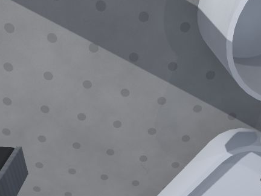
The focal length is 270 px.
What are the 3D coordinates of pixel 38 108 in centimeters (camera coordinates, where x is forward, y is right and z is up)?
(25.4, -8.4, -1.0)

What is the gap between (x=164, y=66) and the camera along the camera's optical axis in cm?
23.1

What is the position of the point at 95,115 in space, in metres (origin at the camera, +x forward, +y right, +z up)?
(0.255, -0.032, -0.017)

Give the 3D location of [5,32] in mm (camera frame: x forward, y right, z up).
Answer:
(223, -101, 52)

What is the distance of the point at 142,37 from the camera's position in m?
0.221

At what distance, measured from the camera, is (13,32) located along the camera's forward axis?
223 mm

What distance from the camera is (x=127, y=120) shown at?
0.843 feet

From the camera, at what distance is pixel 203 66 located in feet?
0.755

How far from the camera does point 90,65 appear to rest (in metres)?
0.233

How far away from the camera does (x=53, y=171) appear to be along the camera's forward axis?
0.942 feet

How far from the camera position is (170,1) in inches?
8.18

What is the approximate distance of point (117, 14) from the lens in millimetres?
213
